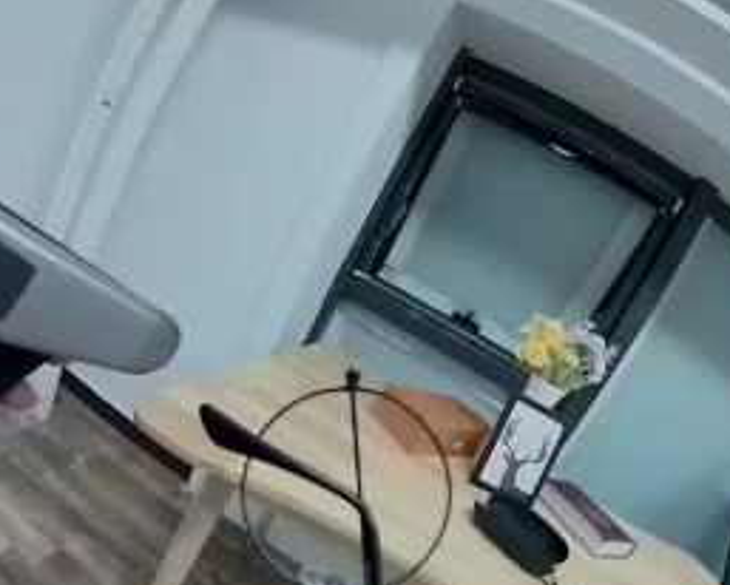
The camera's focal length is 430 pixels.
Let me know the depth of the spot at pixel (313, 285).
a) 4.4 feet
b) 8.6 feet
a
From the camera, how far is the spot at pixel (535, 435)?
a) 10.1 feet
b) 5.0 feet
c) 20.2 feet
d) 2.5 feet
d
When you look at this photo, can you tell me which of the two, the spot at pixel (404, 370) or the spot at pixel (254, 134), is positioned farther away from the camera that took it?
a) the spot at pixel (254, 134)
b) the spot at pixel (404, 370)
b
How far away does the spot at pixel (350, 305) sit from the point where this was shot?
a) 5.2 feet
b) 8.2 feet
a
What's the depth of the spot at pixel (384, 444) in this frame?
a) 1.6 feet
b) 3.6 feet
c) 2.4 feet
c
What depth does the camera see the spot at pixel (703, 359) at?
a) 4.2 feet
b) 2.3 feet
a
